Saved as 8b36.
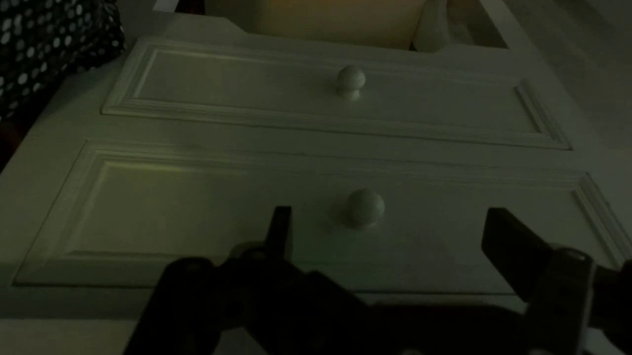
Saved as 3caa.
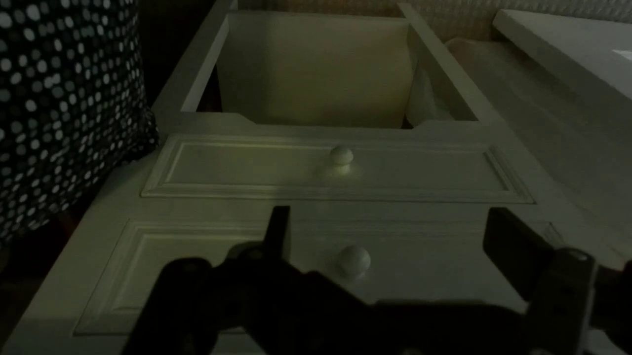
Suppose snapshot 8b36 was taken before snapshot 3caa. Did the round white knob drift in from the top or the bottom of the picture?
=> the top
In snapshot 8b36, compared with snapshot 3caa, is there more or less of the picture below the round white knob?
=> more
